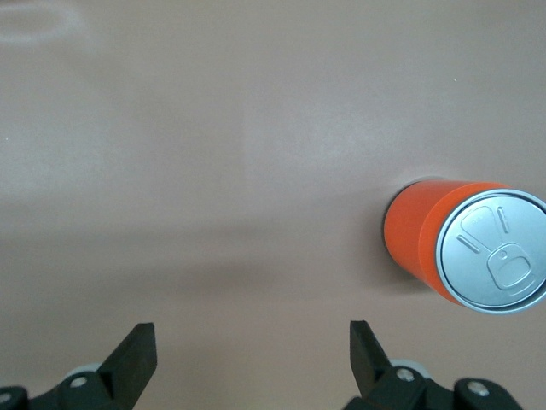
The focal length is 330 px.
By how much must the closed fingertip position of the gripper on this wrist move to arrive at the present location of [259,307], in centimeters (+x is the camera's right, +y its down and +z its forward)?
(-1.9, 13.7, 47.5)

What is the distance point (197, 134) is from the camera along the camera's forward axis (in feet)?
1.984

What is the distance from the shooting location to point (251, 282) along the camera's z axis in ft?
2.078

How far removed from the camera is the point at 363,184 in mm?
608

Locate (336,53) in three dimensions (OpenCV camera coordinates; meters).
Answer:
(0.109, -0.272, 0.584)

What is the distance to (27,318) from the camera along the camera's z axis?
2.141ft

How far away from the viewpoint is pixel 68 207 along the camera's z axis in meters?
0.626

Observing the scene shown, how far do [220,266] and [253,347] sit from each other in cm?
17.5

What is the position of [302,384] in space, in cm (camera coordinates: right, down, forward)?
(5.4, 35.5, 65.3)

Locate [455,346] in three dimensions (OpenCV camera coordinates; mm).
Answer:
(350, 272, 636)

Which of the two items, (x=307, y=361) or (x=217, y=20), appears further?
(x=307, y=361)

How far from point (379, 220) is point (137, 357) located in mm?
544

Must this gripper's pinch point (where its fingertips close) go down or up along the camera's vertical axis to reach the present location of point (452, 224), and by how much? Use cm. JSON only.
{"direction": "up", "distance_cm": 3.6}

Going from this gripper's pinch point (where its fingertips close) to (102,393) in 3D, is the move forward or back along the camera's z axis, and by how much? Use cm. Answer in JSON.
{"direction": "back", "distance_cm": 6.5}

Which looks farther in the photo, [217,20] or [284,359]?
[284,359]

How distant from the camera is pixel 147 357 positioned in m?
0.140

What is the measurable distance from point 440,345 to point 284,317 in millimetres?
309

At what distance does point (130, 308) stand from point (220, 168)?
329 millimetres

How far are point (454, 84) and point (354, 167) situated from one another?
0.228 metres

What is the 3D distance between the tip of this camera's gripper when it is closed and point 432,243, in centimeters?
36.3

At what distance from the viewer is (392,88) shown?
1.929ft

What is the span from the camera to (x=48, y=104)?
0.606 meters

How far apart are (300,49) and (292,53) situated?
16 mm

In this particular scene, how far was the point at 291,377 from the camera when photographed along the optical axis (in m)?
0.653

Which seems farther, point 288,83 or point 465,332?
point 465,332
